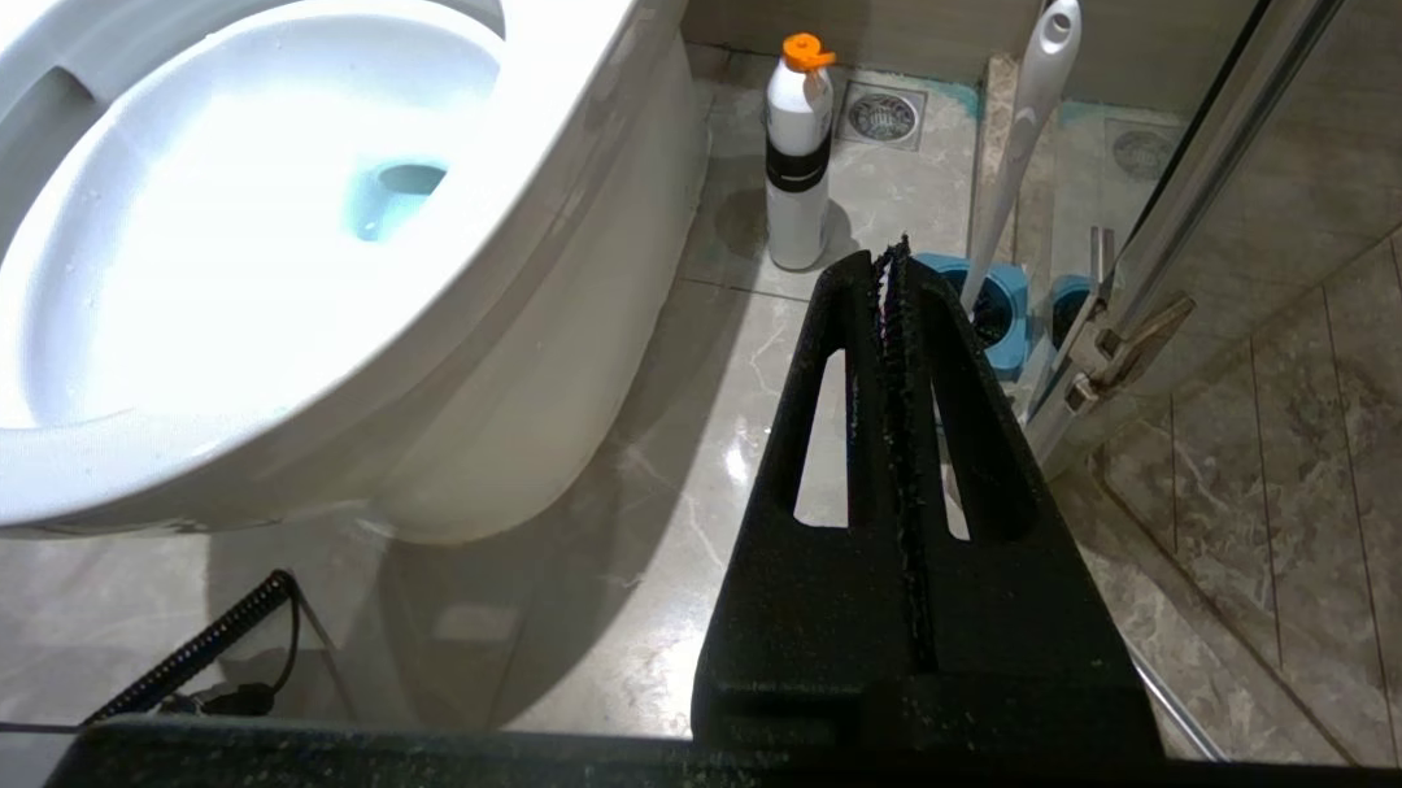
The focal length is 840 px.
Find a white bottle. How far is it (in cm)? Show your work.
Position in the image: (801, 88)
Edge pixels: (766, 150), (828, 153)
Size in the image = sqrt((828 - 766)^2 + (153 - 150)^2) = 62 px
Actual size ≈ 5.6 cm
Distance from the camera = focal length * actual size / size in the image = 840 * 5.6 / 62 = 75.9 cm
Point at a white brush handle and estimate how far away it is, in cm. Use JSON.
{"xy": [1056, 39], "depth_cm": 44.0}
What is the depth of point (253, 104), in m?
0.599
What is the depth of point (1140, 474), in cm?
76.1
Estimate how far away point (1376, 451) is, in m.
0.774
